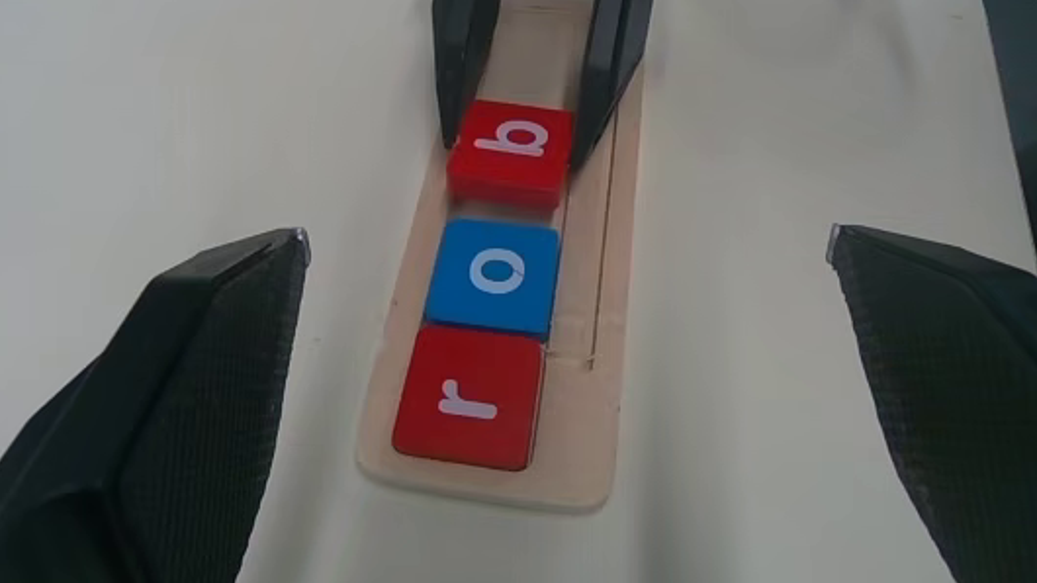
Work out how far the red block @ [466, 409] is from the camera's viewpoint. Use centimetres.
19.1 cm
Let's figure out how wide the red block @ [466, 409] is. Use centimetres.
3.3 cm
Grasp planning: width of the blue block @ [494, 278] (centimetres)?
3.3 cm
